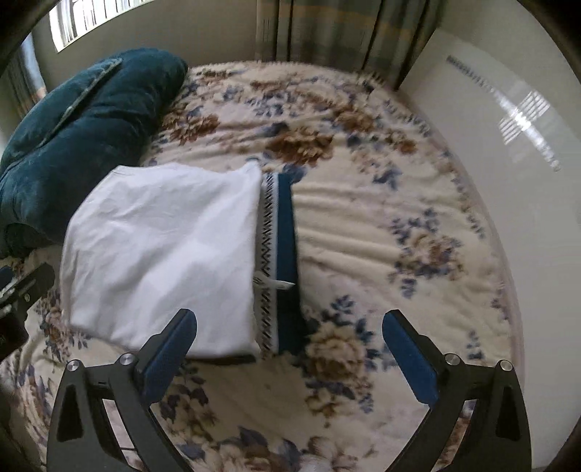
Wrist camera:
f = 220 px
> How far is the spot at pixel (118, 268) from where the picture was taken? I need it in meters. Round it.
0.15
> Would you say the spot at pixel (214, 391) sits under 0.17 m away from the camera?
No.
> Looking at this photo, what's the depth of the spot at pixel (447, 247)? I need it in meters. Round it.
0.39
